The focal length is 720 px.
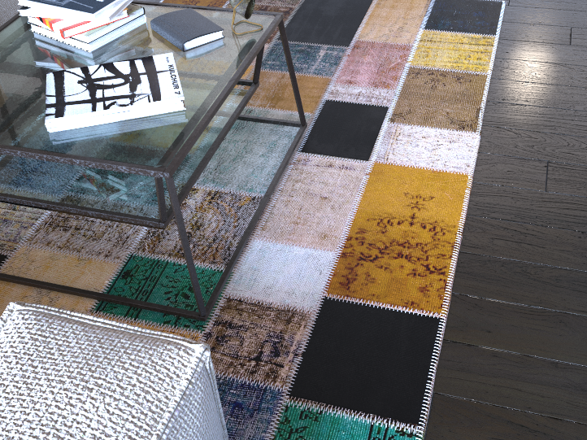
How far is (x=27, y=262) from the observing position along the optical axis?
187 cm

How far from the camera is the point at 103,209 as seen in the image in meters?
1.72

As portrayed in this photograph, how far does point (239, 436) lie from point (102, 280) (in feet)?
1.94

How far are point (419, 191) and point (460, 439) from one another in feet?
2.59

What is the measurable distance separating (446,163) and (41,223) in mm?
1163

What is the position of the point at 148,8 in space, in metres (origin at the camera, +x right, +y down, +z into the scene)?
(-0.41, -0.60, 2.08)

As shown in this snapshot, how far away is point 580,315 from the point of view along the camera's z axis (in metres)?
1.65

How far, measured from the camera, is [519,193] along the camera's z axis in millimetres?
2000

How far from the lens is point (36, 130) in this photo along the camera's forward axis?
1.61 metres

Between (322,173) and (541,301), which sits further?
(322,173)

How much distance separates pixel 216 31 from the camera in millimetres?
1887

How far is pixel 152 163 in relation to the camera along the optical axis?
58.5 inches

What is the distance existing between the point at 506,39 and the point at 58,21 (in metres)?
1.63

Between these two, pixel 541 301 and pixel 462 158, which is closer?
pixel 541 301

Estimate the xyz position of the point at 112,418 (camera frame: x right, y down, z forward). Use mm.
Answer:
(-182, 200, 719)

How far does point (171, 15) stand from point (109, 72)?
33 cm

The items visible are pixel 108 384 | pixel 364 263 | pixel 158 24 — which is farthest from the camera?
pixel 158 24

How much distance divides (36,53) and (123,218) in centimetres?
57

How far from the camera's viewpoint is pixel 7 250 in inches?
75.1

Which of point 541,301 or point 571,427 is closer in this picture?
point 571,427

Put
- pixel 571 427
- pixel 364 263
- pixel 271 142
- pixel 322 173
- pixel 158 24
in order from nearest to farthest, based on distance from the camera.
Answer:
pixel 571 427 → pixel 364 263 → pixel 158 24 → pixel 322 173 → pixel 271 142

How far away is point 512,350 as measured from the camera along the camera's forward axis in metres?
1.58

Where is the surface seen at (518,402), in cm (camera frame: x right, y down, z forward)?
(46, 38, 148)
